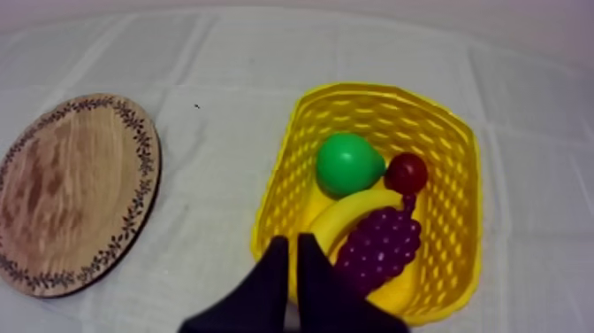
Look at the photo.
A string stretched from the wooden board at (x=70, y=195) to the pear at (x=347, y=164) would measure 352mm.
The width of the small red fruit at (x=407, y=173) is 44mm.
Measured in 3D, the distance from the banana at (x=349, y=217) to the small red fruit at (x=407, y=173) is 81mm.
